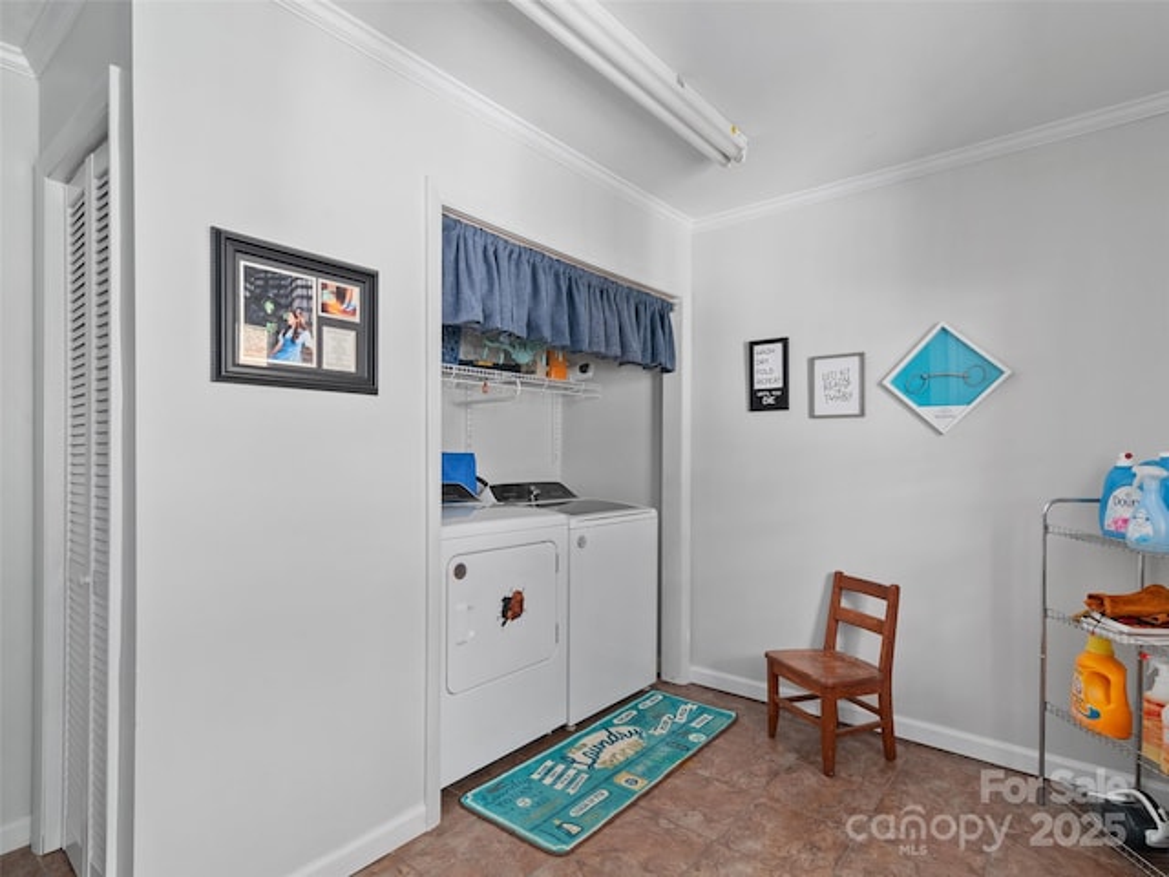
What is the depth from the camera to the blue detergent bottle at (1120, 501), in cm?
209.6
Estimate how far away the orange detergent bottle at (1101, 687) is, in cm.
210.2
